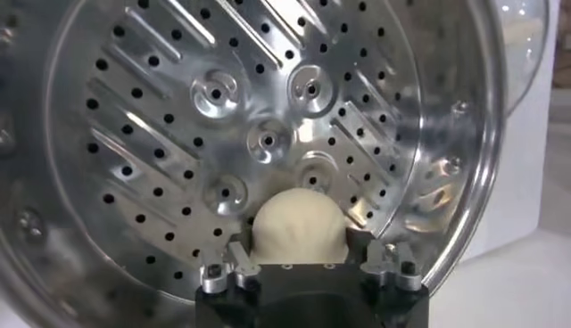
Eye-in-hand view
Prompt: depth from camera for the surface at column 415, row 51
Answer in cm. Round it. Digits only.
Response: 24

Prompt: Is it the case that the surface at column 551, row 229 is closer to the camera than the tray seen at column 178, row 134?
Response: No.

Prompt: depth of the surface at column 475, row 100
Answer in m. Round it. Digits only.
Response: 0.21

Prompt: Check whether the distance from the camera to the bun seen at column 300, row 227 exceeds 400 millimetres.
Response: No.

